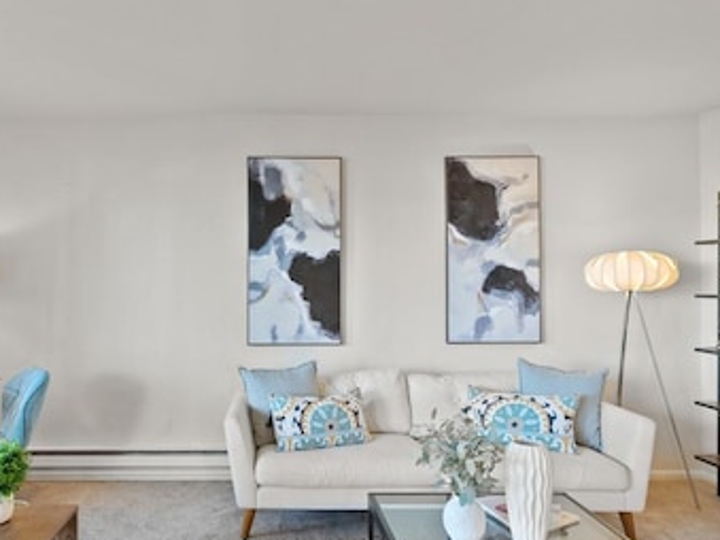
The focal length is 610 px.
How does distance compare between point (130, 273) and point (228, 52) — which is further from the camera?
point (130, 273)

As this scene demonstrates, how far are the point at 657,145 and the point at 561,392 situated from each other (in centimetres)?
193

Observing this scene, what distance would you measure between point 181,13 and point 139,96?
1.25 m

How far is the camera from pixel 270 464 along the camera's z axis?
3142mm

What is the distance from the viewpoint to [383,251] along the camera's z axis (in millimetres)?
4260

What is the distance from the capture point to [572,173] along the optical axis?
447 cm

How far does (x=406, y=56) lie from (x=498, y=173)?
1.46 meters

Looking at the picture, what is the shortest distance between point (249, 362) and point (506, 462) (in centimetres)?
219

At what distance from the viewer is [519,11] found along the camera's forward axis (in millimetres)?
2692

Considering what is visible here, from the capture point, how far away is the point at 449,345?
4302 mm

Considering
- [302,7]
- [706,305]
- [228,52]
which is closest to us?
[302,7]

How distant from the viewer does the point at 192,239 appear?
4.08m

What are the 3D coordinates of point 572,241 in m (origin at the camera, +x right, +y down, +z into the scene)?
(1.39, -0.19, 4.45)

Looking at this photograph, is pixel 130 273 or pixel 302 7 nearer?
pixel 302 7

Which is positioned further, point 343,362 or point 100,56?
point 343,362

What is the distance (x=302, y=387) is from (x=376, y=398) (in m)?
0.50

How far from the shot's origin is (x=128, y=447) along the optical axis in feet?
12.9

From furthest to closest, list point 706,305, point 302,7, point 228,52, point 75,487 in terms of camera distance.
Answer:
1. point 706,305
2. point 75,487
3. point 228,52
4. point 302,7

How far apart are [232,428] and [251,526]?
56cm

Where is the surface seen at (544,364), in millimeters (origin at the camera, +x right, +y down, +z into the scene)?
(1206, 643, 4408)

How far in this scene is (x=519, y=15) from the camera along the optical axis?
2.74m

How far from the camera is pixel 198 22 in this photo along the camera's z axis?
2.58m

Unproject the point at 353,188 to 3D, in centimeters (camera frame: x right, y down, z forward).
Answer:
(-7, -56, 424)
